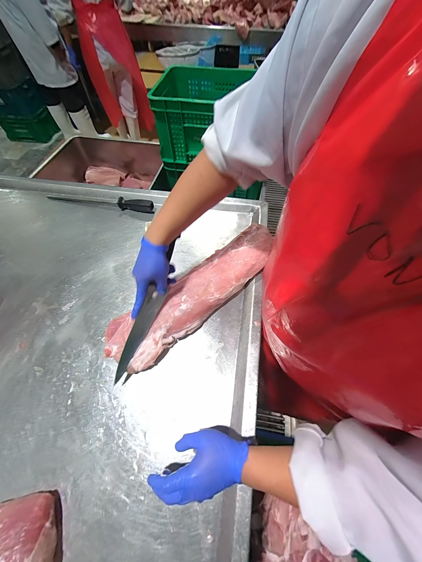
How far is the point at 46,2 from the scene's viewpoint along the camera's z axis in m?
1.600

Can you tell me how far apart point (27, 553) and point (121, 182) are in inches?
63.62

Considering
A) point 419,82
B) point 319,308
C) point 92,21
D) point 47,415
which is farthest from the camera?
point 92,21

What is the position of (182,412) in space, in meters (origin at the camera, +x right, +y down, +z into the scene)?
(-0.062, 0.287, 0.459)

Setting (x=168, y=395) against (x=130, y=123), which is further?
(x=130, y=123)

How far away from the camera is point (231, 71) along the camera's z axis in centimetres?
98.2

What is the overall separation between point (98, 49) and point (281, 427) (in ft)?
10.000

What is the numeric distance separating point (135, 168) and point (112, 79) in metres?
1.142

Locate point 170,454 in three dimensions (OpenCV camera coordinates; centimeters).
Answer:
(-8.0, 34.5, 41.8)

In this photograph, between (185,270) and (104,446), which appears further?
(185,270)

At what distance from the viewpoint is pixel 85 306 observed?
1.922 ft

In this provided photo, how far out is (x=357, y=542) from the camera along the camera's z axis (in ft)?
0.756

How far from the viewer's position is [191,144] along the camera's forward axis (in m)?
0.959

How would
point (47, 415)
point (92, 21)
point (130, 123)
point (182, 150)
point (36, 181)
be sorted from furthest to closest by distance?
point (130, 123)
point (92, 21)
point (182, 150)
point (36, 181)
point (47, 415)

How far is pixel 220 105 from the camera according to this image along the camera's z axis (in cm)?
33.1

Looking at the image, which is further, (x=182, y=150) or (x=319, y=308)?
(x=182, y=150)

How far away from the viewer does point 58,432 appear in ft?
1.472

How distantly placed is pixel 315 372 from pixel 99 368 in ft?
1.548

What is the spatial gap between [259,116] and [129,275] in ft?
1.660

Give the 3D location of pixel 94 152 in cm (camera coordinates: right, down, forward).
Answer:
(-76.5, -84.1, 138.0)

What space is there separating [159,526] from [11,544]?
0.227 m

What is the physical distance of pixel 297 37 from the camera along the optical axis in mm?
212

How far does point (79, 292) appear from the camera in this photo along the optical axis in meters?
0.605
